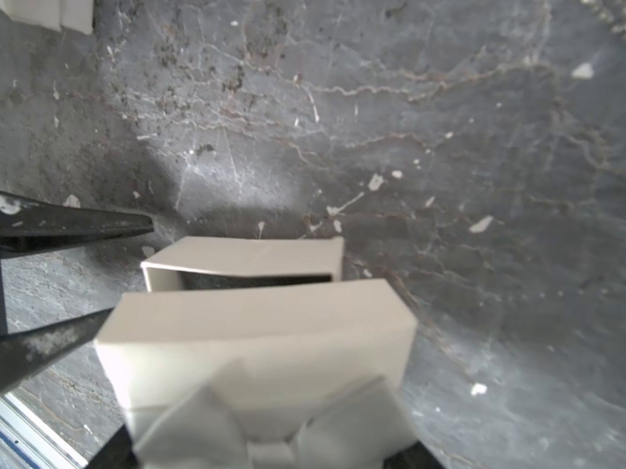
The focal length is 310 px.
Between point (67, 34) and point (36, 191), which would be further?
point (36, 191)

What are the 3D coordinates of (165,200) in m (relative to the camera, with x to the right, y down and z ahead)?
(-0.070, -0.015, 0.137)

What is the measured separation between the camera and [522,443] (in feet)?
0.431

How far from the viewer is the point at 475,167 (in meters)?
0.109

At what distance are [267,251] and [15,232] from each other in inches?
3.56

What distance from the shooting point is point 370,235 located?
122mm

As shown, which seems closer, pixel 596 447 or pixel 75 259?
pixel 596 447

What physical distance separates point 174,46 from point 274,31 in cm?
4.2

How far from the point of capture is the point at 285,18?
10.7 cm

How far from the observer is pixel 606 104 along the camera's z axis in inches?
3.89

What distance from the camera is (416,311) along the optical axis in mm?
126

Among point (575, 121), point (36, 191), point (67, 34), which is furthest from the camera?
point (36, 191)

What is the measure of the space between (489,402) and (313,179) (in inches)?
4.19

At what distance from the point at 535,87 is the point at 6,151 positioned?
9.45 inches

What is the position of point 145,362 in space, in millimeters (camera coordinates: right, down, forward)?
(-36, 26, 61)

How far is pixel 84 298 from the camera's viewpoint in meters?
0.167

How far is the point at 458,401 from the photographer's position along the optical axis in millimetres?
133
